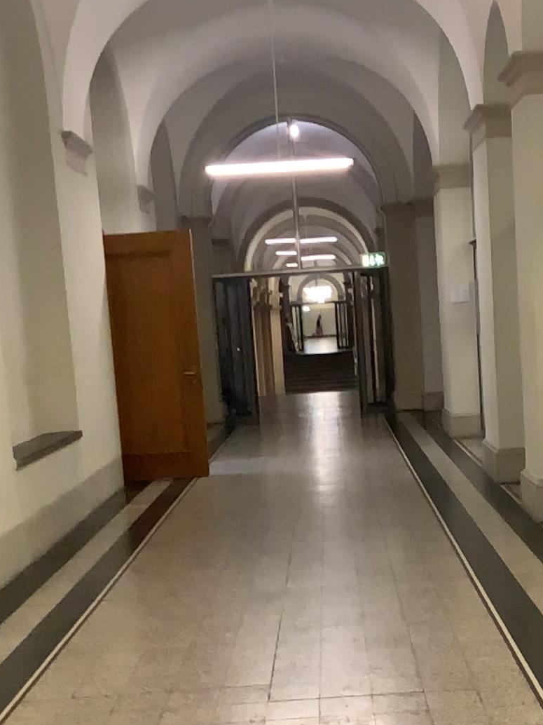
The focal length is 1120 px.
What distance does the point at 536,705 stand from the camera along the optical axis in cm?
390

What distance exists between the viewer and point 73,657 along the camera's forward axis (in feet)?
16.1

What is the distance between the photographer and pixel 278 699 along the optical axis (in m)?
4.17

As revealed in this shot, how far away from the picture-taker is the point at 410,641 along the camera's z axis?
15.6 ft
